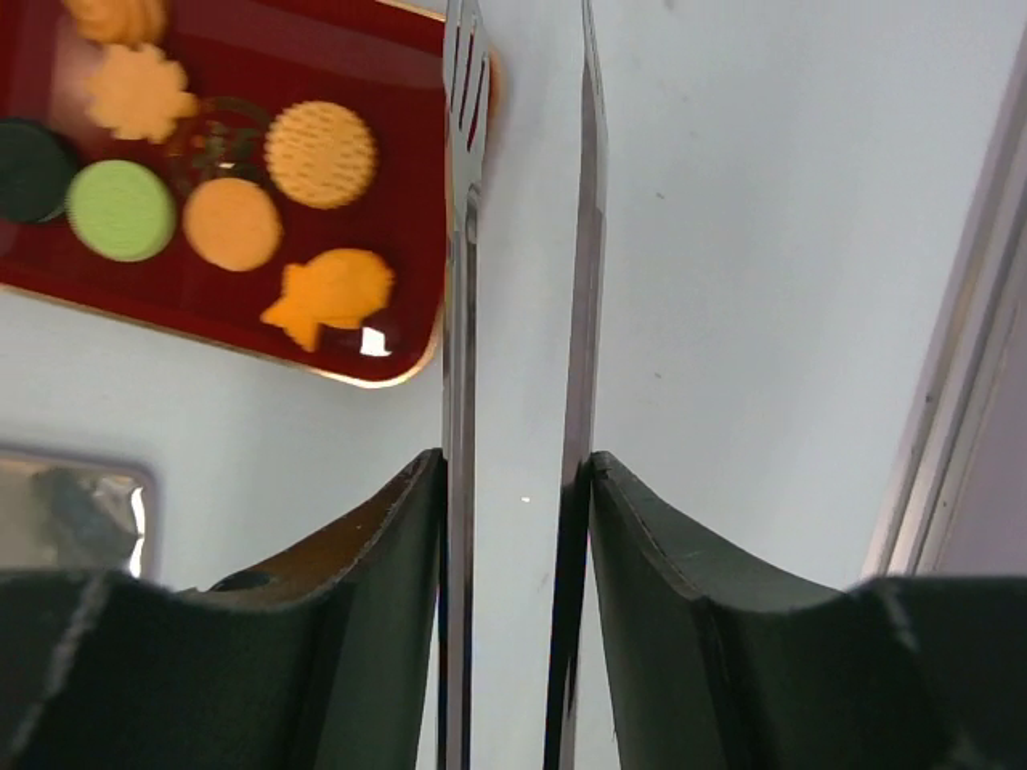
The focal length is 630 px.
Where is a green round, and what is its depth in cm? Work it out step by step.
Position in the image: (119, 201)
Edge pixels: (68, 211), (174, 211)
Apparent size = 174 - 68 = 106 px
True size ≈ 4.8 cm
Distance = focal length · true size / apparent size = 630 · 4.8 / 106 = 28.5 cm
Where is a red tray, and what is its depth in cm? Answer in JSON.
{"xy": [259, 56], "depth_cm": 28.6}
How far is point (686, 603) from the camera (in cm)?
6.2
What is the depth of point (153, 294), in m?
0.30
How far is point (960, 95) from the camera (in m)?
0.30
